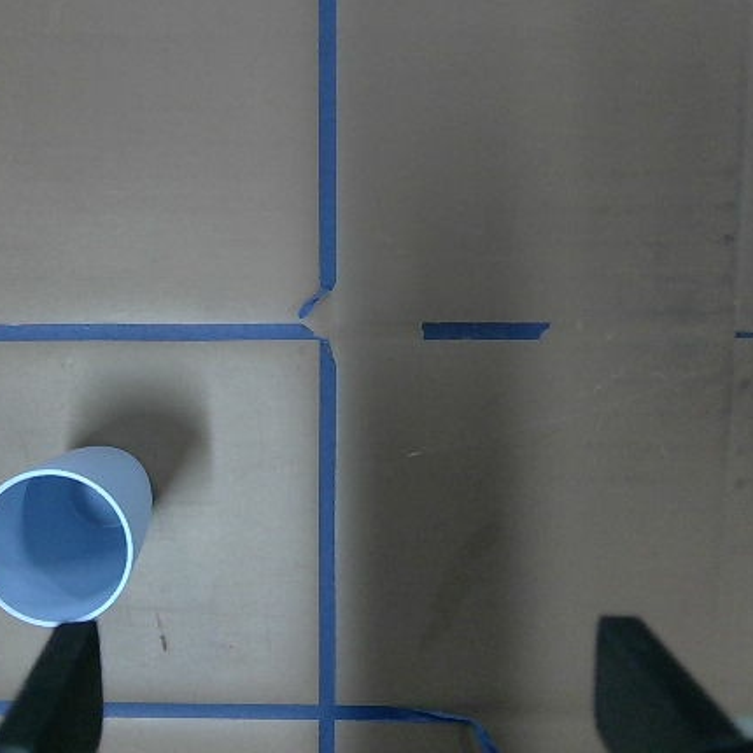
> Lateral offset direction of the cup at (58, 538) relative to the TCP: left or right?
left
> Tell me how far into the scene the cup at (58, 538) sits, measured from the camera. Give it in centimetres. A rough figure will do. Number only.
47
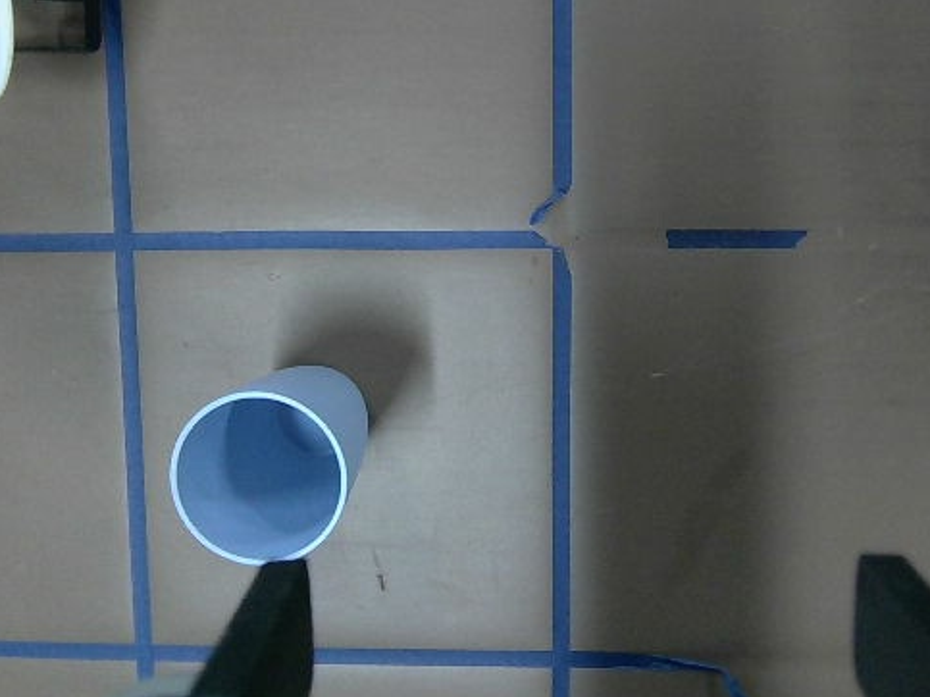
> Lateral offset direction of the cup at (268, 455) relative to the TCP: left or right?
left
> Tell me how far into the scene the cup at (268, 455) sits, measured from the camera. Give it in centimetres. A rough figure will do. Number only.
47
